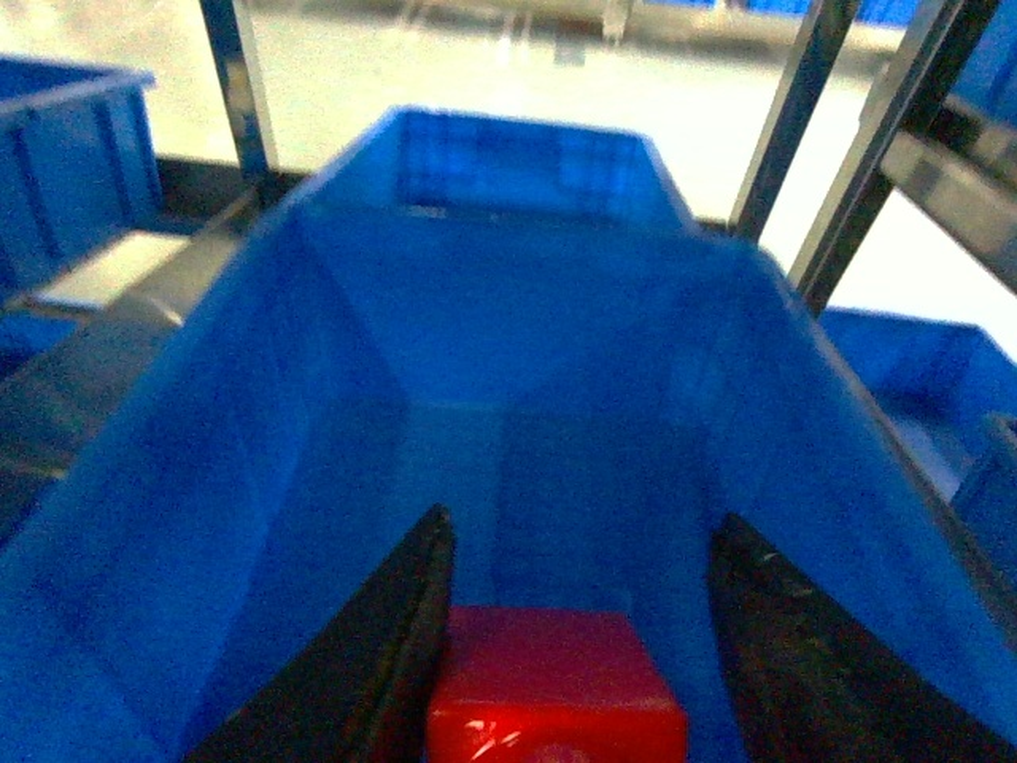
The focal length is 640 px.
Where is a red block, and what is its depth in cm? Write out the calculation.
Pixel: (556, 692)
Opposite edges: (439, 684), (665, 684)
Apparent size = 665 - 439 = 226 px
Real size ≈ 2.9 cm
Distance = focal length * real size / apparent size = 640 * 2.9 / 226 = 8.2 cm
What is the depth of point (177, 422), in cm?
27.8
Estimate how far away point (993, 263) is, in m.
0.540
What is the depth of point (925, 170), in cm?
63.3
